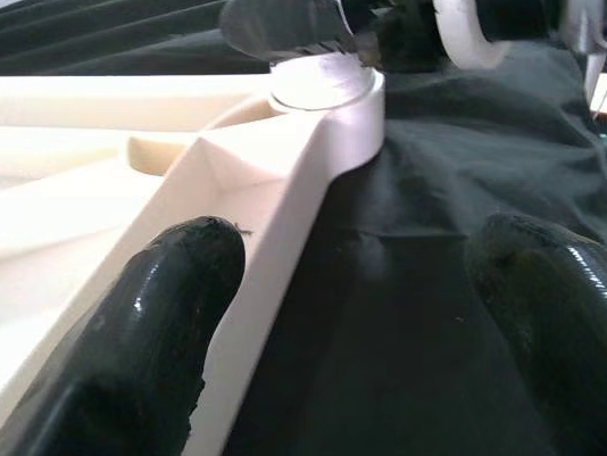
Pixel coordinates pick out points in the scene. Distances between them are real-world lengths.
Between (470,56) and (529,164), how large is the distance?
0.331 ft

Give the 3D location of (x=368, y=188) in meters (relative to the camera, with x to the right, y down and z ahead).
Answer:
(0.032, -0.019, 0.225)

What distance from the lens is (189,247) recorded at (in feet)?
0.267

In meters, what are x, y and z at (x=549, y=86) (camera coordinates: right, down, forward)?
(0.144, -0.082, 0.263)

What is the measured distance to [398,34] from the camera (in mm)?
144

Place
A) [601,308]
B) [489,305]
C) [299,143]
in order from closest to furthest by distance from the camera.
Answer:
[601,308]
[489,305]
[299,143]

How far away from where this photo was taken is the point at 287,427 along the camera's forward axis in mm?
145

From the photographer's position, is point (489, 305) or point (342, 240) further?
point (342, 240)

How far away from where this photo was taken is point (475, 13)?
5.29 inches

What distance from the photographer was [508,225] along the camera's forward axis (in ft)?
0.282

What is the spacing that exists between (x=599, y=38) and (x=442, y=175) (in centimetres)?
10.6

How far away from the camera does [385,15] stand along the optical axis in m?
0.143

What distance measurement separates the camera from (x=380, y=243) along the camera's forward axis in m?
0.196

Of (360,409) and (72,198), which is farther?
(72,198)

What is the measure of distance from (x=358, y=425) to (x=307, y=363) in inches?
1.09

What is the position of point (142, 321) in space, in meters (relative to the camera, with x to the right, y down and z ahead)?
(-0.022, 0.013, 0.065)

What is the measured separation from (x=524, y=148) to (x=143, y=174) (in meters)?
0.186

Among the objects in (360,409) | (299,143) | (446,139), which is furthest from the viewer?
(446,139)

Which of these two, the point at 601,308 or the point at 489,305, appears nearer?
the point at 601,308

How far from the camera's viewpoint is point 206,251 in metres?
0.084

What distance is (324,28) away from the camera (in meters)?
0.152

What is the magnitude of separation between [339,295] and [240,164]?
72 mm
